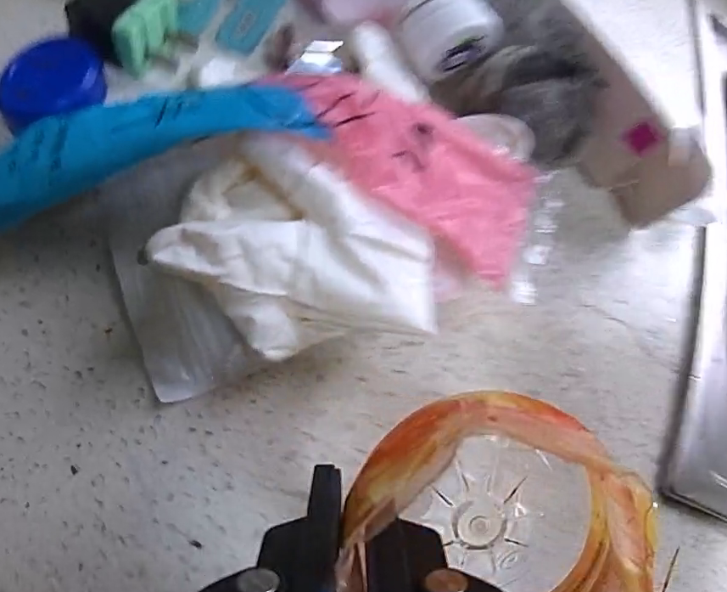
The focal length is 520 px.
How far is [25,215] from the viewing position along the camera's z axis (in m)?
0.142

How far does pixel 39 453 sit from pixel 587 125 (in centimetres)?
23.6

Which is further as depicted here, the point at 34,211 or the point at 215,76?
the point at 215,76

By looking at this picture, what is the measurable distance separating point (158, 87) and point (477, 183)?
132 mm

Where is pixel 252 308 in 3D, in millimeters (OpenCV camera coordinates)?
(-30, 3, 139)

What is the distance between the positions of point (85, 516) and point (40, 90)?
151 mm

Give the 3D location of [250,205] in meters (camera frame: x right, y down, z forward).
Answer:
(-0.033, -0.027, 0.147)

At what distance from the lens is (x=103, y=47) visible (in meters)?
0.176

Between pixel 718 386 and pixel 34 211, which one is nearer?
pixel 34 211

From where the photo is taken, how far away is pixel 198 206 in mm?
143

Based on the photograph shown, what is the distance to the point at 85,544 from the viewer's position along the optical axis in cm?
12.1

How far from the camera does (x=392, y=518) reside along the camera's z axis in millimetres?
95

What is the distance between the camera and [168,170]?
0.163 metres

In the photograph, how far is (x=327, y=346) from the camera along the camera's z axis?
0.159 metres

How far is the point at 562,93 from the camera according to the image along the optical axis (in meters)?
0.188

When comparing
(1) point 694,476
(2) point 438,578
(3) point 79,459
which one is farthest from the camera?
(1) point 694,476

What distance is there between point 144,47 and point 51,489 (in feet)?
0.554

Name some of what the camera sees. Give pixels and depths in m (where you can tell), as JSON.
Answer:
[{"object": "pink bag", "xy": [425, 173]}, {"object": "blue lid", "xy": [47, 79], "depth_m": 0.158}, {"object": "orange plastic cup", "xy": [511, 513]}, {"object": "blue bag", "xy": [120, 147], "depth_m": 0.137}]
